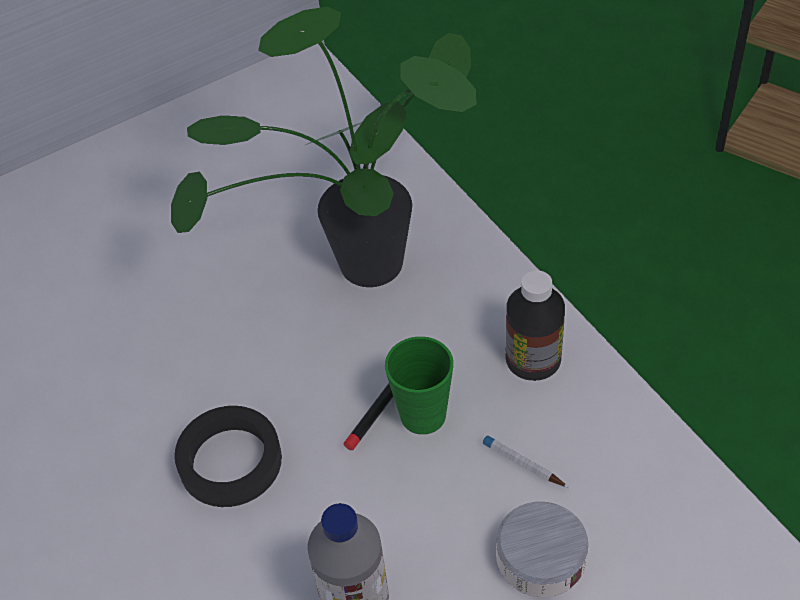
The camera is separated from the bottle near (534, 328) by 1.20 meters.
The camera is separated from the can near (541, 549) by 1.11 meters.
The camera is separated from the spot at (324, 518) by 1.01 meters.
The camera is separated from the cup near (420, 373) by 1.24 meters.
